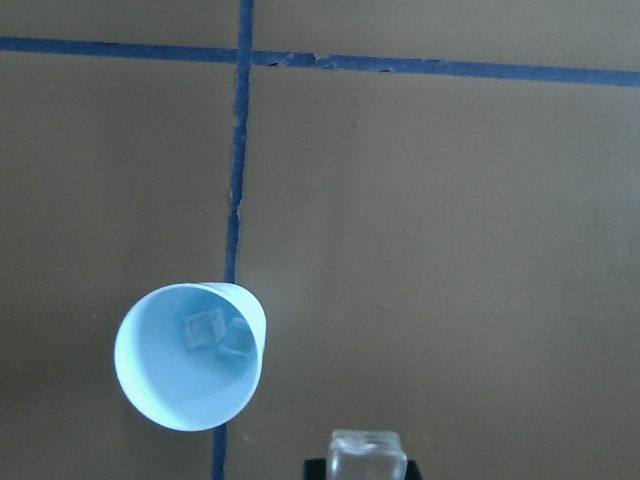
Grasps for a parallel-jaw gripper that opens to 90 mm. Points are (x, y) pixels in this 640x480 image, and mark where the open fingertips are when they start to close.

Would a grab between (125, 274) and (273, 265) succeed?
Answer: No

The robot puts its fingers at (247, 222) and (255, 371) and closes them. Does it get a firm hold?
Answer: No

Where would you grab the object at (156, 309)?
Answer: [[180, 275], [267, 373]]

